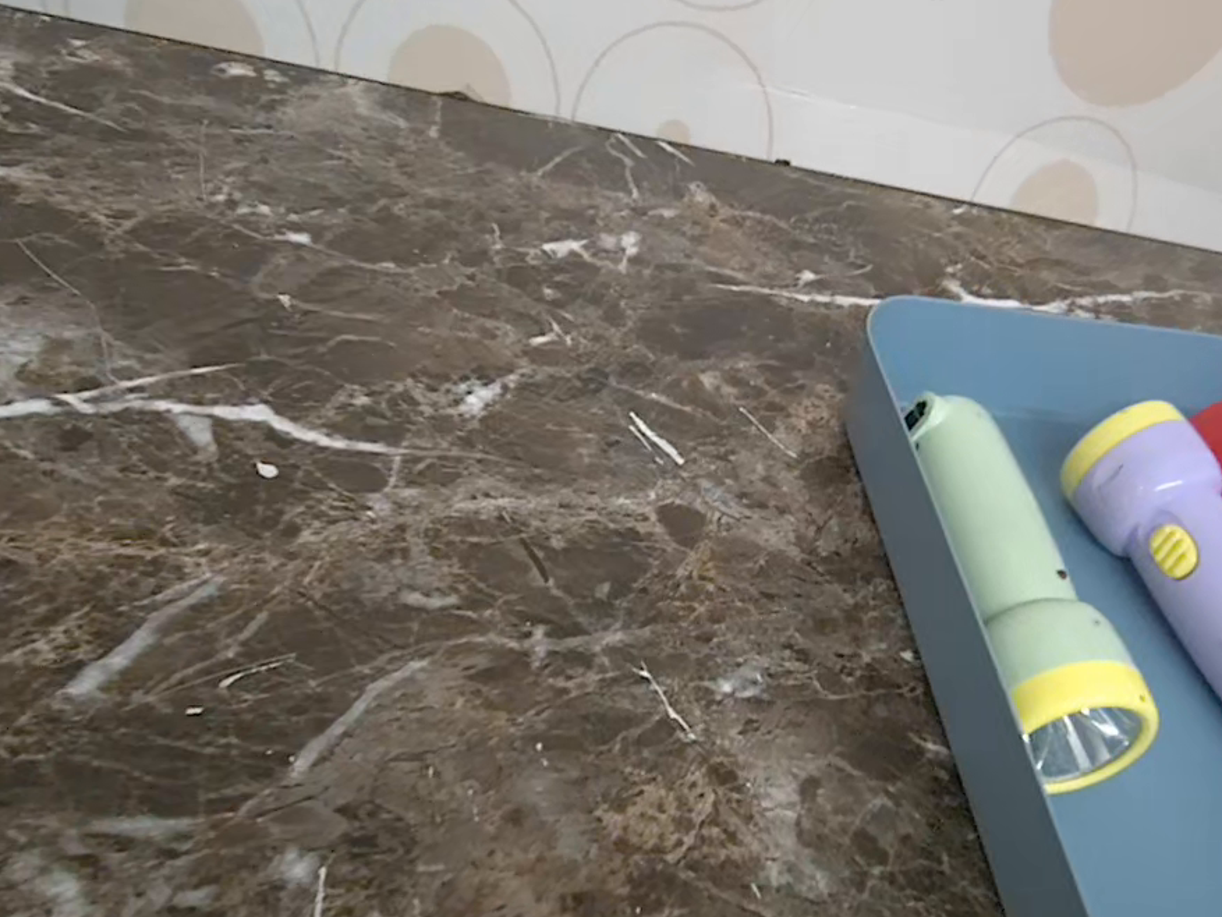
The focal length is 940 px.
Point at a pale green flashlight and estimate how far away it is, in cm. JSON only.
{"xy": [1079, 696], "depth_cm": 23.3}
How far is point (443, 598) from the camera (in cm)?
25.6
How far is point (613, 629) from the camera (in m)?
0.264
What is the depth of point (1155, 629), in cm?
31.6
